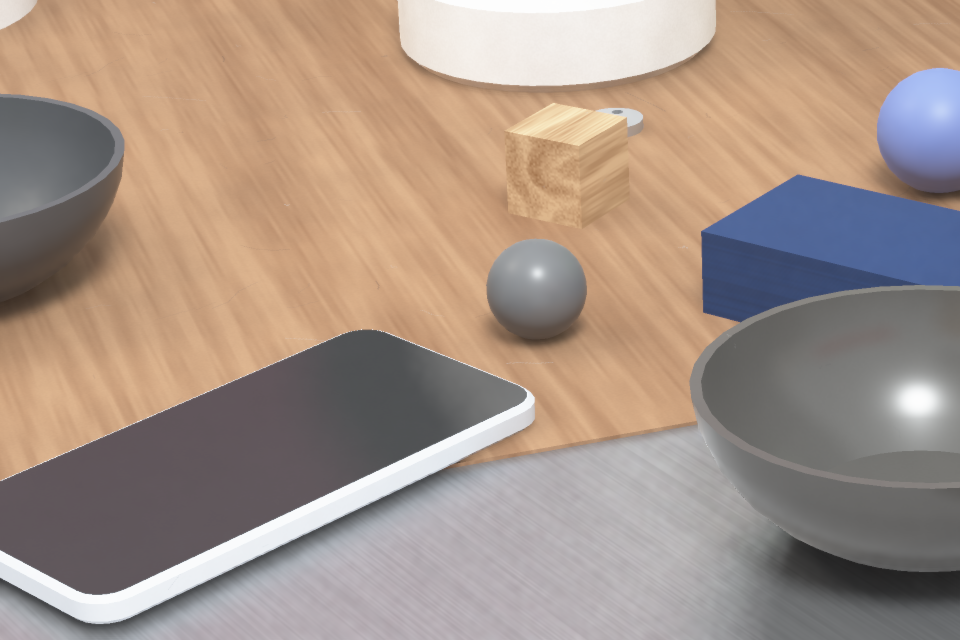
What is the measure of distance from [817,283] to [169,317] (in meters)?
0.197

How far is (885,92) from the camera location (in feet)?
3.685

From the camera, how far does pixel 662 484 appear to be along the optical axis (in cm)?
86.4

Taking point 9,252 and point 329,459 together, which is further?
point 9,252

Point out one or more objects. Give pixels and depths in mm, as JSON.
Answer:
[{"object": "phone", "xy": [244, 471], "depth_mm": 863}, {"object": "cube", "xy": [567, 165], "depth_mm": 1019}]

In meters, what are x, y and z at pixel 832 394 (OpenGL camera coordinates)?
(0.095, -0.020, -0.870)

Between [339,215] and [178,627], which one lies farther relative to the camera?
[339,215]

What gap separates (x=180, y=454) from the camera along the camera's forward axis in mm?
874

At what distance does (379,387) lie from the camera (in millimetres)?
906

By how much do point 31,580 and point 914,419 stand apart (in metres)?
0.240

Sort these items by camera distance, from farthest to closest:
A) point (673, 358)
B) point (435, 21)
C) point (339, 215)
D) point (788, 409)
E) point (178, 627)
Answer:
point (435, 21) → point (339, 215) → point (673, 358) → point (788, 409) → point (178, 627)

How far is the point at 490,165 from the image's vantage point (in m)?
1.079

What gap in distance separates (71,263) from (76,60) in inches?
7.62

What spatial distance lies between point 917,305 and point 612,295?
129 mm

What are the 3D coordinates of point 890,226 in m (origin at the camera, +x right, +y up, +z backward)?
(0.120, 0.027, -0.947)

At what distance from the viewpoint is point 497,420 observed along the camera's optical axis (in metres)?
0.886

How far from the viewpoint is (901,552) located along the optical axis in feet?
2.578

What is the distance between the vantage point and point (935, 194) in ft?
3.400
